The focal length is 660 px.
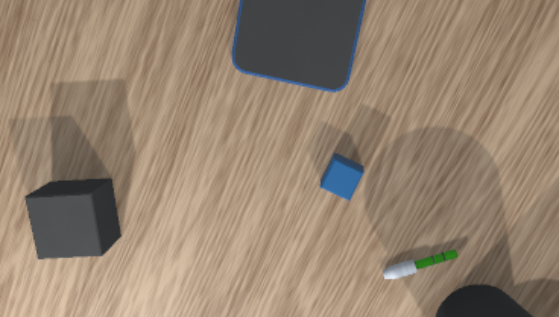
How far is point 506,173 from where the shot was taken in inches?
17.13

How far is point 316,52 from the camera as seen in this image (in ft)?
1.382

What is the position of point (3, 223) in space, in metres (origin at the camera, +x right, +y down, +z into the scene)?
(-0.190, 0.047, 0.470)

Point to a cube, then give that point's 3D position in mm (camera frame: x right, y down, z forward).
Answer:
(342, 176), at (41, 12, 422)

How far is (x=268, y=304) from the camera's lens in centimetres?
46.7

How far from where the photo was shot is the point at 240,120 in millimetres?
442

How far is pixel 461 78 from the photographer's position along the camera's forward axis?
42.5 centimetres

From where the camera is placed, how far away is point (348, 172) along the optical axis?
421 mm

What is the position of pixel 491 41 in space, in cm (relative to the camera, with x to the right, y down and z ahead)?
(13.5, -7.4, 41.9)

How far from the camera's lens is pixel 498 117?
0.428m

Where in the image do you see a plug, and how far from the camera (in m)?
(418,264), 0.445 m

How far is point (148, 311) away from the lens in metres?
0.476
